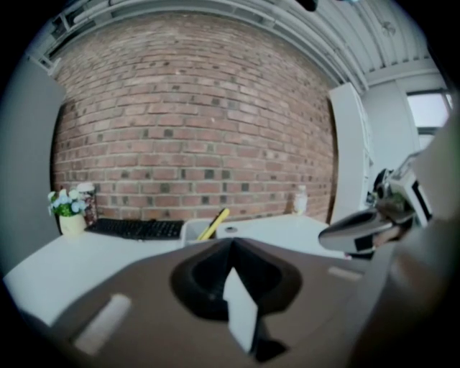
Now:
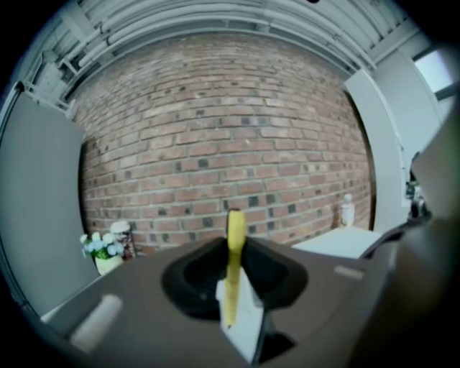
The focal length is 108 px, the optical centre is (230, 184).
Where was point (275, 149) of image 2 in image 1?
[238, 131]
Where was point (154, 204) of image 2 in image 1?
[119, 167]
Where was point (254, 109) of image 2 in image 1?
[226, 93]
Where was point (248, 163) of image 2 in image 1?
[209, 139]
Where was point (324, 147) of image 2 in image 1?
[287, 140]
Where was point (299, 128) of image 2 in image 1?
[266, 117]
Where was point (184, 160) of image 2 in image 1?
[152, 128]
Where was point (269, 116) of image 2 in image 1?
[240, 101]
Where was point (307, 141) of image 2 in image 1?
[272, 131]
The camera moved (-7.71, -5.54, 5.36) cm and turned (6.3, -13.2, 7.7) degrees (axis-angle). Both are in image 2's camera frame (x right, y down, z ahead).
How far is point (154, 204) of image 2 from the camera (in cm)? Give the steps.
Same point in image 1: (119, 167)
Lens distortion: too large to triangulate
Depth by eye ≈ 38.8 cm
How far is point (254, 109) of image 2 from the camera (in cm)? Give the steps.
Same point in image 1: (226, 93)
Lens distortion: too large to triangulate
Depth by eye ≈ 43.6 cm
